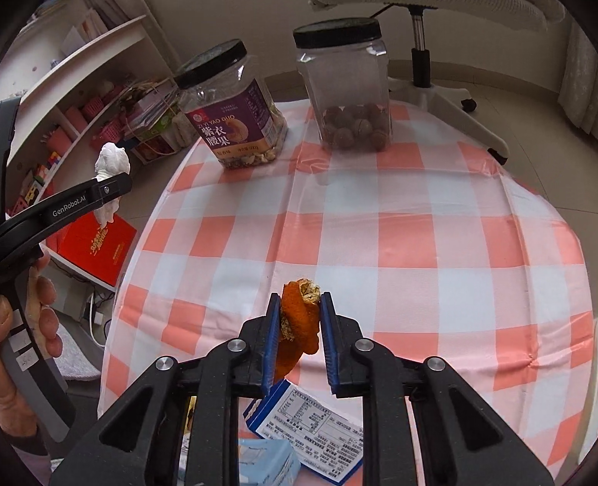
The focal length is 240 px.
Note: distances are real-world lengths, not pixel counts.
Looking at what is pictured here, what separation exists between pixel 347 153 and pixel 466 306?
217mm

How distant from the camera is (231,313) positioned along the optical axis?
21.7 cm

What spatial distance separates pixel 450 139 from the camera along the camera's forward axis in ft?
0.789

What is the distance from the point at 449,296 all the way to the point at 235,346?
0.176 m

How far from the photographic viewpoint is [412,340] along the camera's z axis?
161mm

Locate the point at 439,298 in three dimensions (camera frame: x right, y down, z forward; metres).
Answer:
(0.118, 0.046, 0.169)

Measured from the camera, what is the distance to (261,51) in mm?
829

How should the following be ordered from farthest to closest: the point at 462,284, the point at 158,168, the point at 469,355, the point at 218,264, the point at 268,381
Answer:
the point at 158,168
the point at 218,264
the point at 462,284
the point at 469,355
the point at 268,381

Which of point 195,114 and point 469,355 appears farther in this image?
point 195,114

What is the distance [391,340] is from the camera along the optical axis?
0.166m

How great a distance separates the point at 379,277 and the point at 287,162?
19.0 centimetres

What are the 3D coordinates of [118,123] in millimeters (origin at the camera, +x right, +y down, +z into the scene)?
(-896, -592, 798)

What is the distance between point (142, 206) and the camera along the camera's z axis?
890 millimetres

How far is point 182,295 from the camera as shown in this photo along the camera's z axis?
24.8cm

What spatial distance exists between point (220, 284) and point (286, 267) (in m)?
0.076

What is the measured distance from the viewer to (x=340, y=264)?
21.2 cm

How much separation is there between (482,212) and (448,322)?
12.0 centimetres

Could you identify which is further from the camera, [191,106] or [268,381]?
[191,106]

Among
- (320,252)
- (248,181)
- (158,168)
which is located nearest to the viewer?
(320,252)

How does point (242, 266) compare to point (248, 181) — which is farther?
point (248, 181)

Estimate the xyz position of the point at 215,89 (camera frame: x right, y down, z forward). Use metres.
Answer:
(-0.092, -0.169, 0.208)

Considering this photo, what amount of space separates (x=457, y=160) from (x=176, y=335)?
38.3cm

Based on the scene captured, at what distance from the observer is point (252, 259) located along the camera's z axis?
0.792 feet
